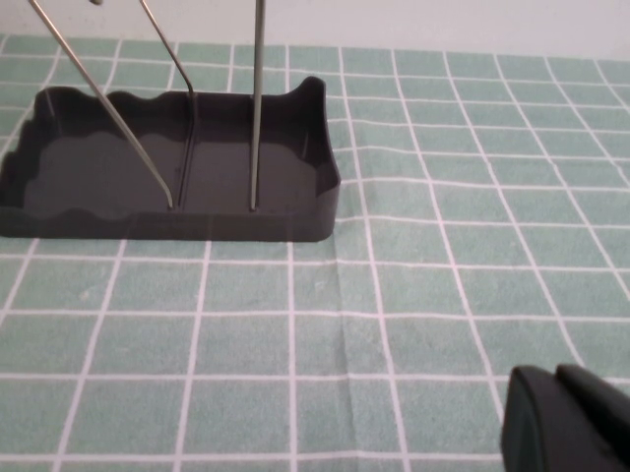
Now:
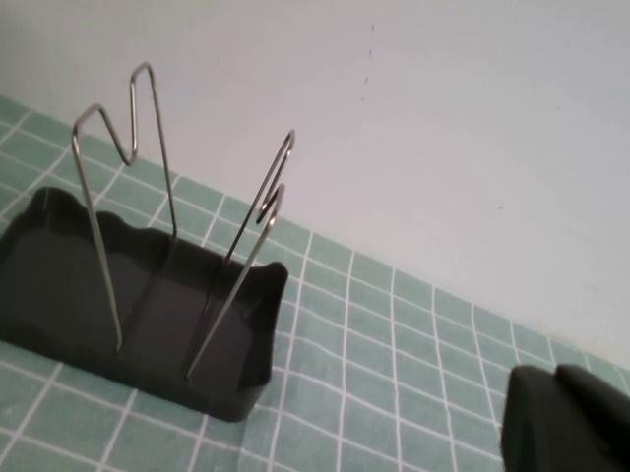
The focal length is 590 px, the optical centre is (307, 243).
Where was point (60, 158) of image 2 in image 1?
[54, 66]
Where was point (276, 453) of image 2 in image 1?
[375, 254]
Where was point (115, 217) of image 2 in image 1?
[125, 94]
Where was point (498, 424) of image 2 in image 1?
[613, 159]
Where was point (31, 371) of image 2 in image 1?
[96, 255]
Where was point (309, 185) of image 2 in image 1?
out of view
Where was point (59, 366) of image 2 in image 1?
[123, 243]
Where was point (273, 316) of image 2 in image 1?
[324, 131]
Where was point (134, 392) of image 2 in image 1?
[208, 244]
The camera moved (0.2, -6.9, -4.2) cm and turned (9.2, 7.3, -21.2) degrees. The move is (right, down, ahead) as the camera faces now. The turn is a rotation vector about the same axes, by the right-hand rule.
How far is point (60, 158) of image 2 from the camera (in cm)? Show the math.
In image 1: (54, 66)
Lens distortion: small
With the camera's turn undone = (54, 66) rotated by (-9.2, -7.3, 21.2) degrees = (43, 64)
Shift in y = 64 - 158 = -94 px
Pixels from centre = 64 - 243 = -179 px
Depth = (focal length × move down - pixels from centre × move ahead) / shift = (590 × (-6.9) - (-179) × (-4.2)) / (-94) = (-4071 - 751.8) / (-94) = -4822.8 / (-94) = 51.3 cm
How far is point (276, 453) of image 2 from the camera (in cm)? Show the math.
In image 1: (375, 254)
Lens distortion: small
With the camera's turn undone = (375, 254) rotated by (-9.2, -7.3, 21.2) degrees = (275, 358)
Shift in y = 358 - 453 = -95 px
Pixels from centre = 358 - 243 = 115 px
Depth = (focal length × move down - pixels from centre × move ahead) / shift = (590 × (-6.9) - 115 × (-4.2)) / (-95) = (-4071 - (-483)) / (-95) = -3588 / (-95) = 37.8 cm
